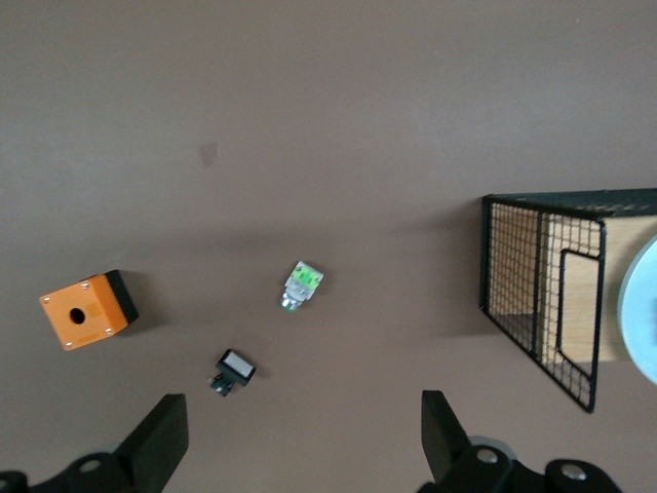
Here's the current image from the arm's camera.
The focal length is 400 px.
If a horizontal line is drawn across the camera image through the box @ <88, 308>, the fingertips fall below it.
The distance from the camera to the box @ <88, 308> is 0.495 meters.
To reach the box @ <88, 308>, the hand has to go left.
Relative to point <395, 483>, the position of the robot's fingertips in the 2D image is higher.
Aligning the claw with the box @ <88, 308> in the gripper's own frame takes 0.295 meters left and 0.039 meters down.
